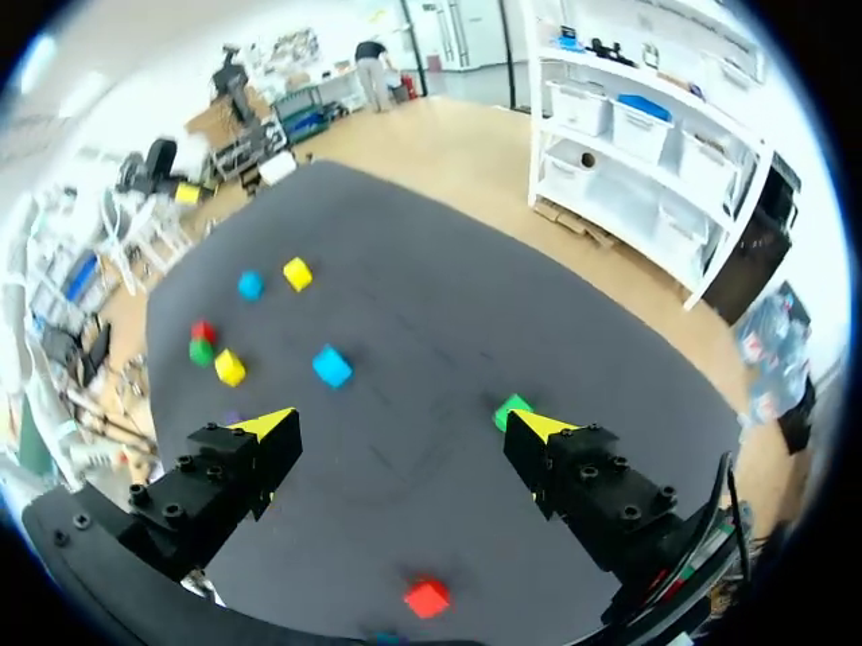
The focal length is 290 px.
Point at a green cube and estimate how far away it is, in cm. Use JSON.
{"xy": [516, 397], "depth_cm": 25.3}
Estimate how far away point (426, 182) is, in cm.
180.6
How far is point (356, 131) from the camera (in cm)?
264.4
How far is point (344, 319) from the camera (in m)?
0.380
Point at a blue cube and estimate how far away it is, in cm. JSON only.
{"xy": [330, 366], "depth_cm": 30.9}
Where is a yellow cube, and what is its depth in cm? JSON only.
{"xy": [229, 366], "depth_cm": 33.4}
